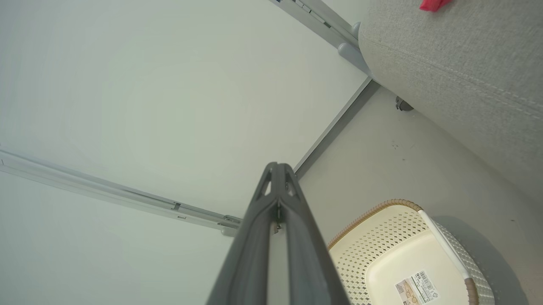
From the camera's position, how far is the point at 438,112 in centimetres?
26.5

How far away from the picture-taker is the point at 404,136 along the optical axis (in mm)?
611

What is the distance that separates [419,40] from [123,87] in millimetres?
845

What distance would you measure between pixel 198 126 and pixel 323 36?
1.824 ft

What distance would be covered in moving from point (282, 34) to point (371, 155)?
491 mm

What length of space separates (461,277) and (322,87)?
63.7 cm

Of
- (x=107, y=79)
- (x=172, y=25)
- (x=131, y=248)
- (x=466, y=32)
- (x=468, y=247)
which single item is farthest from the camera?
(x=131, y=248)

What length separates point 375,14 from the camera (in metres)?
0.364

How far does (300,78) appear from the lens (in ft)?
2.421

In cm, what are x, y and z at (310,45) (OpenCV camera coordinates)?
(13.2, -34.9, 67.9)

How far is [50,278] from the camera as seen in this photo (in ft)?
2.281

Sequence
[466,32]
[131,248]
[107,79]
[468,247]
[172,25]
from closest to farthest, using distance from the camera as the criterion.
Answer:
[466,32] → [468,247] → [172,25] → [107,79] → [131,248]

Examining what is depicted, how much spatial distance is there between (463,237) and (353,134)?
48.6cm

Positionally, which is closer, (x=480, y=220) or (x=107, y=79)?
(x=480, y=220)

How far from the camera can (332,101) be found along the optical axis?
2.614 ft

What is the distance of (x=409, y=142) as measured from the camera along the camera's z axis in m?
0.590

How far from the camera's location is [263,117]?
81.8cm

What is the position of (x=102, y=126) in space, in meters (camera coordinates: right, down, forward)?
(-0.652, -0.100, 0.794)

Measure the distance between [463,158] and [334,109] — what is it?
44.4 cm

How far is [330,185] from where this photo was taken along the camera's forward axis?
32.65 inches

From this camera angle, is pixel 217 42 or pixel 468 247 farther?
pixel 217 42

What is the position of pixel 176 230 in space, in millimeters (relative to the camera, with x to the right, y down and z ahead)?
(-414, 350, 917)

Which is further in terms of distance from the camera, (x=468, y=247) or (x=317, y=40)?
(x=317, y=40)
